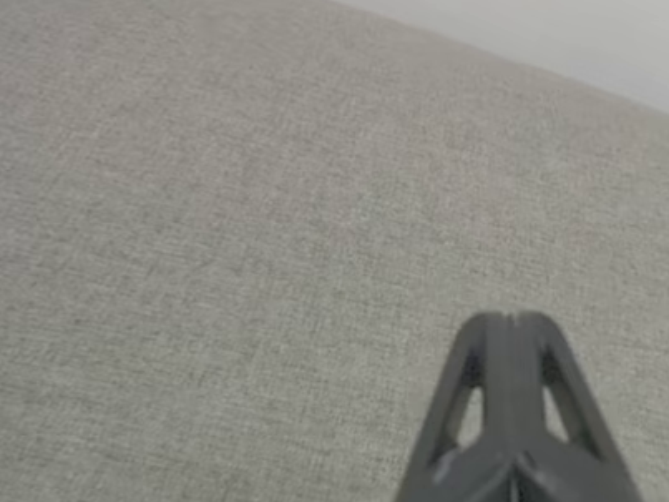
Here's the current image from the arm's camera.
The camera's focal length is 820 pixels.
Input: Find the depth of the surface at (x=485, y=301). Use centimeters. Just the number.
Output: 24.9
Input: Which is closer: the surface at (x=542, y=147), the surface at (x=216, y=431)?
Output: surface at (x=216, y=431)
Input: i need the depth for the surface at (x=123, y=157)
Use centimeters. Just the number.
Output: 27.6
Input: Find the depth of the surface at (x=281, y=333). Use centimeters. Just the number.
Output: 23.0
Input: Give the depth of the surface at (x=475, y=112) relative to the camera. Use centimeters. Just the number.
Output: 33.3
Input: Camera-to-surface at (x=444, y=195) range (centimeters)? Just the number.
Output: 28.5
